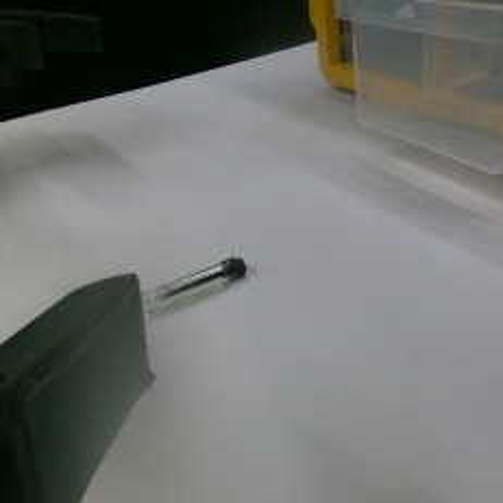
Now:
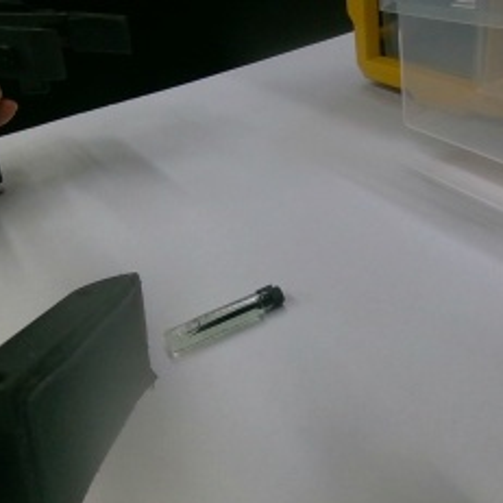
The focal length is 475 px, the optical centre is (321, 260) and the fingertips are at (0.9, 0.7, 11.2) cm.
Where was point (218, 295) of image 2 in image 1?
[187, 267]
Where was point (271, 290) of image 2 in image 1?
[234, 261]
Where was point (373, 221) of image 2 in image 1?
[330, 205]
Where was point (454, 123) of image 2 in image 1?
[404, 122]
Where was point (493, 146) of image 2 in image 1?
[435, 141]
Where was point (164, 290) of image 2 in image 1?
[136, 264]
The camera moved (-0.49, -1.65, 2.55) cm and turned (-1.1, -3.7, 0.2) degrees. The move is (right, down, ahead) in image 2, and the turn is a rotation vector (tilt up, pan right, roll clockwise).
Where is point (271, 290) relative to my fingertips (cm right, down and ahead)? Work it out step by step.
Same point in image 1: (234, 261)
Lens distortion: small
With the camera's turn undone = (234, 261) rotated by (1.1, 3.7, -0.2) degrees = (265, 252)
Parallax in y = 252 - 290 = -38 px
Pixels from centre = 252 - 260 = -8 px
Depth = (focal length × move down - pixels from centre × move ahead) / parallax = (475 × (-1.65) - (-8) × 2.55) / (-38) = (-783.75 - (-20.4)) / (-38) = -763.35 / (-38) = 20.1 cm
Right of the camera = (x - centre x) × depth / focal length = (271 - 321) × 20.1 / 475 = -2.1 cm
Down from the camera = (y - centre y) × depth / focal length = (290 - 260) × 20.1 / 475 = 1.3 cm
Offset = (right, down, depth) - fingertips = (-2.1, 1.3, 20.1) - (0.9, 0.7, 11.2) = (-3.0, 0.6, 8.9) cm
Between the fingers? no
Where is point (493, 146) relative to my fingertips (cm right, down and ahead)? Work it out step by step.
Same point in image 1: (435, 141)
Lens distortion: small
With the camera's turn undone = (435, 141) rotated by (1.1, 3.7, -0.2) degrees = (468, 129)
Parallax in x = 468 - 493 = -25 px
Pixels from centre = 468 - 321 = 147 px
Depth = (focal length × move right - pixels from centre × move ahead) / parallax = (475 × (-0.49) - 147 × 2.55) / (-25) = (-232.75 - 374.85) / (-25) = -607.6 / (-25) = 24.3 cm
Right of the camera = (x - centre x) × depth / focal length = (493 - 321) × 24.3 / 475 = 8.8 cm
Down from the camera = (y - centre y) × depth / focal length = (146 - 260) × 24.3 / 475 = -5.8 cm
Offset = (right, down, depth) - fingertips = (8.8, -5.8, 24.3) - (0.9, 0.7, 11.2) = (7.9, -6.5, 13.1) cm
Between the fingers? no
